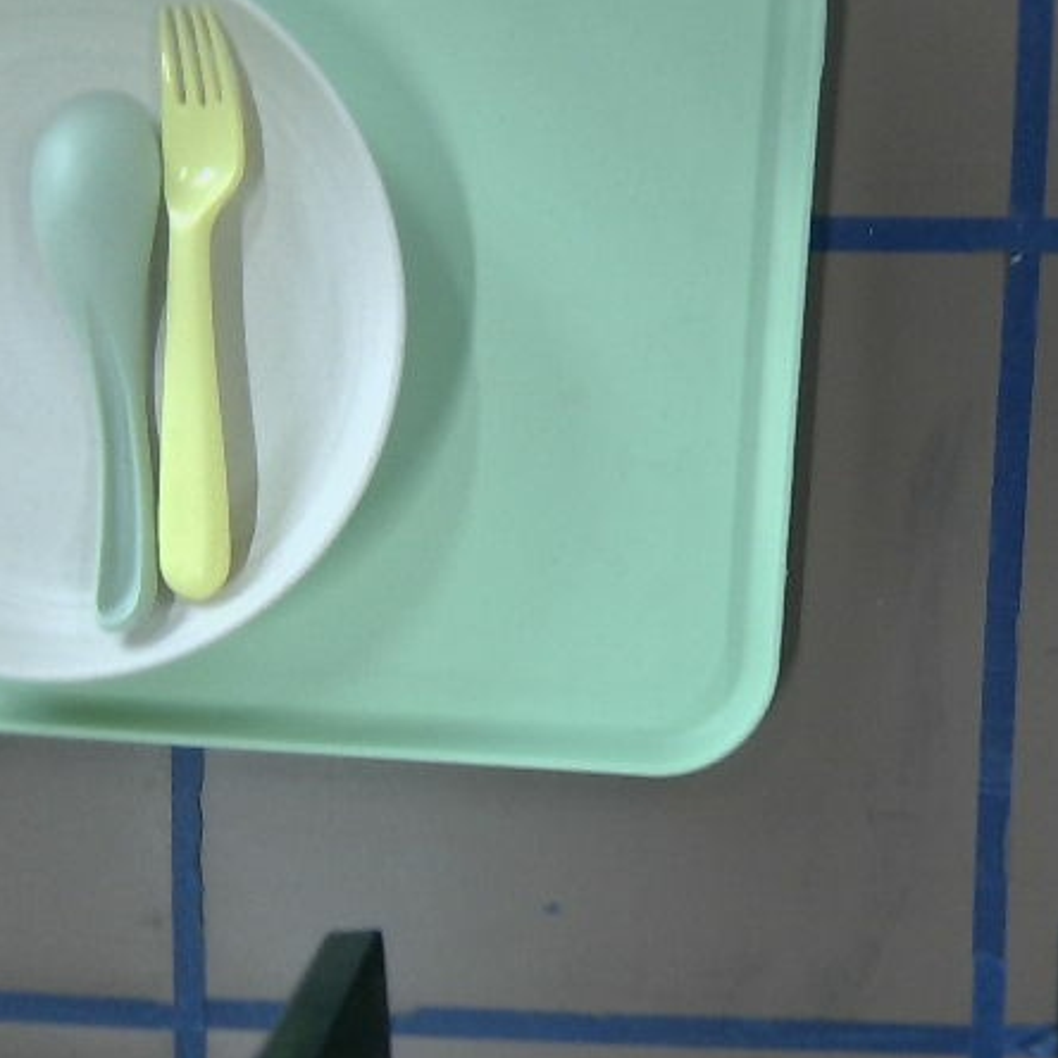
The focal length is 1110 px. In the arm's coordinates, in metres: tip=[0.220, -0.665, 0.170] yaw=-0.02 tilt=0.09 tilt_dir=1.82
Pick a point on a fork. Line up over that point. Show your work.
Fork: at (203, 96)
Going straight down, the gripper lands at: (695, 746)
Error right in the image ≈ -0.132 m
Error up in the image ≈ 0.184 m
Image right, in the arm's axes = (cos(yaw), sin(yaw)) = (cos(-0.02), sin(-0.02)) = (1.000, -0.020)
Image up, in the arm's axes = (-sin(yaw), cos(yaw)) = (0.020, 1.000)
Move = error right · image right + error up · image up = -0.132 · (1.000, -0.020) + 0.184 · (0.020, 1.000) = (-0.128, 0.187) m
Target = tip + move = (0.220, -0.665) + (-0.128, 0.187) = (0.092, -0.478) m
Length of the move = √((-0.128)² + 0.187²) = 0.227 m
Already lined up (within 0.02 m)? 0.227 ≥ 0.02, so no
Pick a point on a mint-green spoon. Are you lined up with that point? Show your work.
Mint-green spoon: at (96, 167)
Going straight down, the gripper lands at: (695, 746)
Error right in the image ≈ -0.158 m
Error up in the image ≈ 0.163 m
Image right, in the arm's axes = (cos(yaw), sin(yaw)) = (cos(-0.02), sin(-0.02)) = (1.000, -0.020)
Image up, in the arm's axes = (-sin(yaw), cos(yaw)) = (0.020, 1.000)
Move = error right · image right + error up · image up = -0.158 · (1.000, -0.020) + 0.163 · (0.020, 1.000) = (-0.155, 0.166) m
Target = tip + move = (0.220, -0.665) + (-0.155, 0.166) = (0.065, -0.499) m
Length of the move = √((-0.155)² + 0.166²) = 0.227 m
Lined up (within 0.02 m)? 0.227 ≥ 0.02, so no
